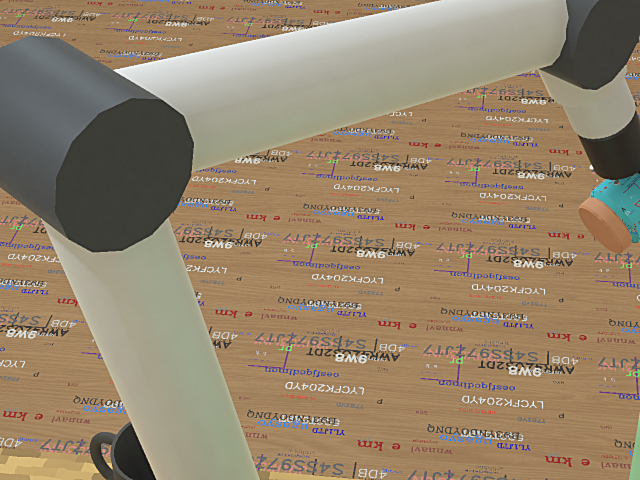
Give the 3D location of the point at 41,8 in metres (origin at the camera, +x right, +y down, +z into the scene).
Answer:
(-0.827, -0.687, 3.867)

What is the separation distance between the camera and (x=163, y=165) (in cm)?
71.4

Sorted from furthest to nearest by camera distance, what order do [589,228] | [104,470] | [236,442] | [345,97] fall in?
1. [589,228]
2. [104,470]
3. [236,442]
4. [345,97]

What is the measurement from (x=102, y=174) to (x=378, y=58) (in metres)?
0.25

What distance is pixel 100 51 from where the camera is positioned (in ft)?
11.95

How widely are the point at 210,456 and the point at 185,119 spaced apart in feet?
0.85

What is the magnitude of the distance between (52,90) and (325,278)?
2.11 metres

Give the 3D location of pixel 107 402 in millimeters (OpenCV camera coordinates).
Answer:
(-409, 313, 2507)

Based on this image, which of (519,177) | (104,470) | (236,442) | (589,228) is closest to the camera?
(236,442)

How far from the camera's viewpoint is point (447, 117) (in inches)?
129.92

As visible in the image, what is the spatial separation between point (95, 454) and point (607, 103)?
0.54 m

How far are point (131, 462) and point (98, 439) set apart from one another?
0.04 meters

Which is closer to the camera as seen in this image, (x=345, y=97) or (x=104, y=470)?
(x=345, y=97)

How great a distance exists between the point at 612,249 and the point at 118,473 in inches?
19.75

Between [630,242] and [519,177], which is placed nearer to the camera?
[630,242]

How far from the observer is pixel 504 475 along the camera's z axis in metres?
2.32

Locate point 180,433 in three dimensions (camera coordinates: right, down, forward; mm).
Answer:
(-92, 128, 859)

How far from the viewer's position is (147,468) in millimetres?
1153

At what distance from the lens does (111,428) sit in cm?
245.0

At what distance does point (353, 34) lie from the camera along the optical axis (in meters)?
0.86

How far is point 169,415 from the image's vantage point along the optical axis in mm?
845

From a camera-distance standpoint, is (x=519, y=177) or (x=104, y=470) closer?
(x=104, y=470)

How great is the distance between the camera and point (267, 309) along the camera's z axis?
8.908 feet
